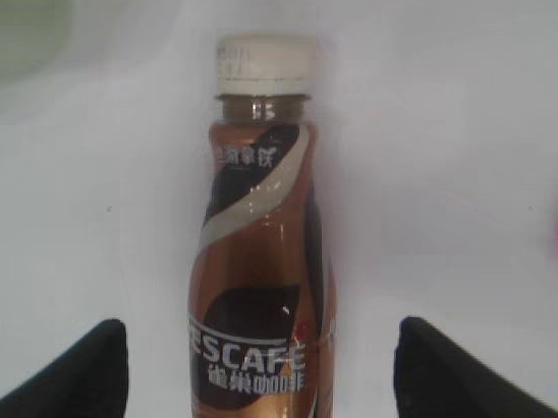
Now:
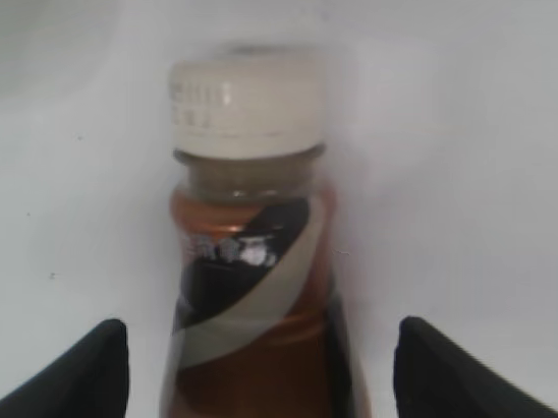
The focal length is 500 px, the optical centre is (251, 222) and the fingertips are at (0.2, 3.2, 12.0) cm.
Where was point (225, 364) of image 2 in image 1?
[238, 236]
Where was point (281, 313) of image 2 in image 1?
[278, 201]
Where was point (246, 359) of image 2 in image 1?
[253, 231]
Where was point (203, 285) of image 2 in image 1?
[228, 183]
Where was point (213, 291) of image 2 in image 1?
[234, 186]
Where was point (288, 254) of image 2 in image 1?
[284, 160]
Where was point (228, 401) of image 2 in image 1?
[238, 260]
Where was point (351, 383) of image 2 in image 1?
[321, 262]
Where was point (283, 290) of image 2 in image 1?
[280, 185]
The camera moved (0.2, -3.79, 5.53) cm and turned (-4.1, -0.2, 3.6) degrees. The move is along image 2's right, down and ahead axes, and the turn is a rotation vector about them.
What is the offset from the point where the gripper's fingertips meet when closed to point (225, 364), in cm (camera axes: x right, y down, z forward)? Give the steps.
In image 1: (238, 236)
Lens distortion: small
With the camera's turn undone = (238, 236) rotated by (4.1, 0.2, -3.6) degrees = (240, 201)
Disparity in y = 201 − 364 = -163 px
Pixels from centre = 201 − 222 = -21 px
Depth = (focal length × move down − pixels from centre × move ahead) ÷ disparity = (500 × (-3.79) − (-21) × 5.53) ÷ (-163) = (-1895 − (-116.13)) ÷ (-163) = -1778.87 ÷ (-163) = 10.9 cm
Right of the camera = (x − centre x) × depth ÷ focal length = (225 − 251) × 10.9 ÷ 500 = -0.6 cm
Down from the camera = (y − centre y) × depth ÷ focal length = (364 − 222) × 10.9 ÷ 500 = 3.1 cm
From the fingertips = (right, down, depth) − fingertips = (-0.6, 3.1, 10.9) − (0.2, 3.2, 12.0) = (-0.8, -0.1, -1.1) cm
Between the fingers? yes
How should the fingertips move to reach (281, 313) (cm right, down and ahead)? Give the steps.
In image 1: (278, 201)
Lens distortion: small
With the camera's turn undone = (278, 201) rotated by (4.1, 0.2, -3.6) degrees = (277, 163)
Disparity in y = 163 − 313 = -150 px
Pixels from centre = 163 − 222 = -59 px
Depth = (focal length × move down − pixels from centre × move ahead) ÷ disparity = (500 × (-3.79) − (-59) × 5.53) ÷ (-150) = (-1895 − (-326.27)) ÷ (-150) = -1568.73 ÷ (-150) = 10.5 cm
Right of the camera = (x − centre x) × depth ÷ focal length = (281 − 251) × 10.5 ÷ 500 = 0.6 cm
Down from the camera = (y − centre y) × depth ÷ focal length = (313 − 222) × 10.5 ÷ 500 = 1.9 cm
From the fingertips = (right, down, depth) − fingertips = (0.6, 1.9, 10.5) − (0.2, 3.2, 12.0) = (0.4, -1.3, -1.5) cm
Between the fingers? maybe
